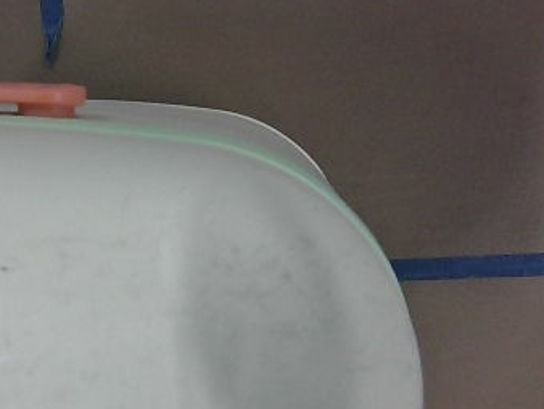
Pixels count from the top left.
> nearer the camera? the spot at x=425, y=350 or the spot at x=13, y=316
[A] the spot at x=13, y=316
[B] the spot at x=425, y=350
A
> Looking at this photo, what's the depth of the spot at x=261, y=99?
[A] 31.8 centimetres
[B] 62.8 centimetres
A
> Need depth of the spot at x=346, y=10 from the camera.
[A] 19.5 centimetres
[B] 31.1 centimetres
B
> Depth estimate for the spot at x=528, y=16, please.
[A] 31.2 centimetres
[B] 60.0 centimetres
[C] 16.3 centimetres
[D] 115.2 centimetres
A
> From where this photo was taken, how far away is the spot at x=375, y=192?
[A] 68.8 centimetres
[B] 32.7 centimetres
B
